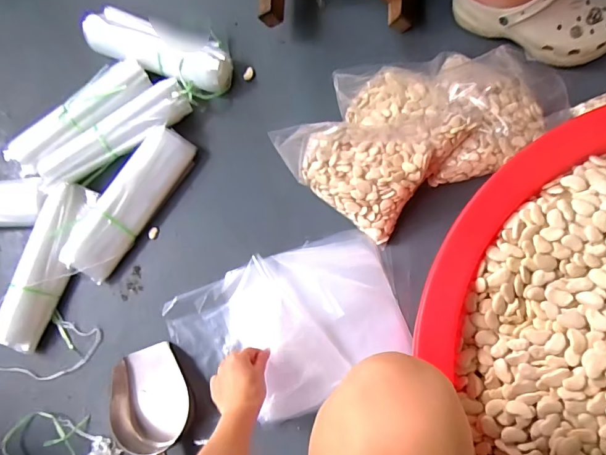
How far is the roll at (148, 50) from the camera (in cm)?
75.6
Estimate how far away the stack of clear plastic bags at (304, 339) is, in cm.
66.2
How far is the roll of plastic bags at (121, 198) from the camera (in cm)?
72.2
